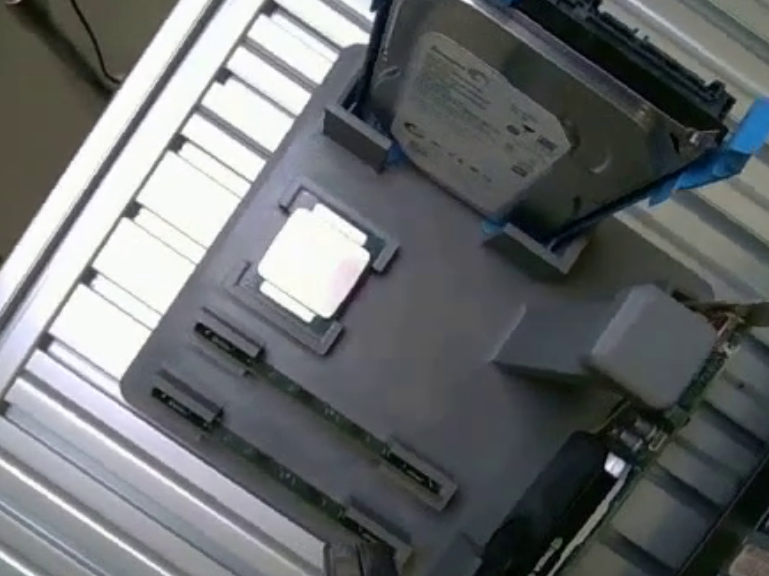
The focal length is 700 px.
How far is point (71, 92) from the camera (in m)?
1.18
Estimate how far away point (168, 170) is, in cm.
34.4
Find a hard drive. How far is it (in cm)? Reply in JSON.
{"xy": [532, 103], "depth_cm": 21.4}
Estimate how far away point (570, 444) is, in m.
0.30
